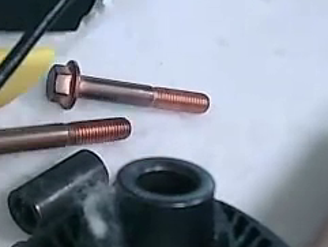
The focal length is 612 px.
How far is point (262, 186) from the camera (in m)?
0.27
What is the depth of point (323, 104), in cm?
32.4
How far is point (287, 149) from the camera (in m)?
0.29
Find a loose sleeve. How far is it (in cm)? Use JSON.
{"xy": [59, 191], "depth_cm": 20.9}
